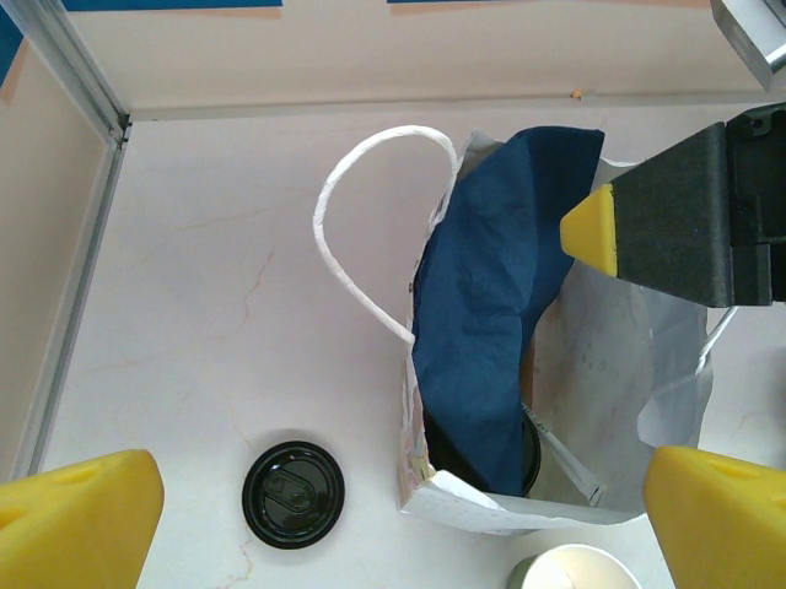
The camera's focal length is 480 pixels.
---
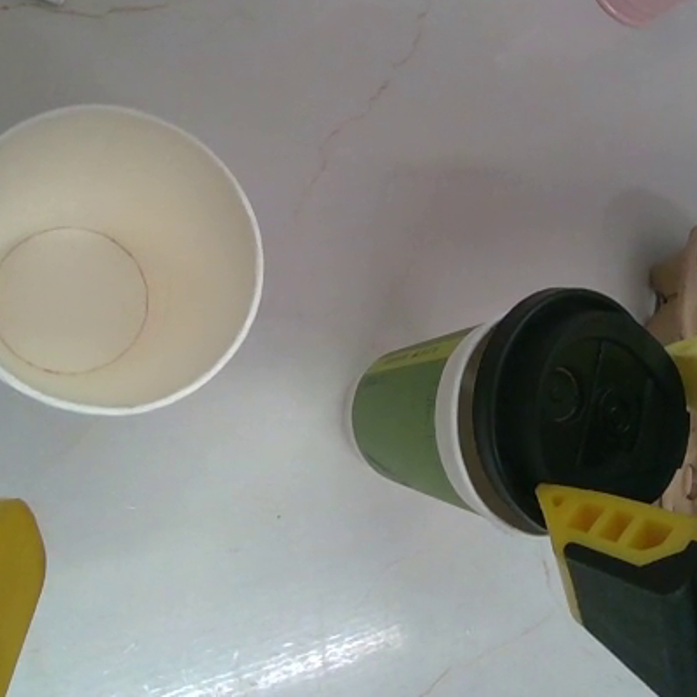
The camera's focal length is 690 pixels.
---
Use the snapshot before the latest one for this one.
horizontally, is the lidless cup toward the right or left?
right
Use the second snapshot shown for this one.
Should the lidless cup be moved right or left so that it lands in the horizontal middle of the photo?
right
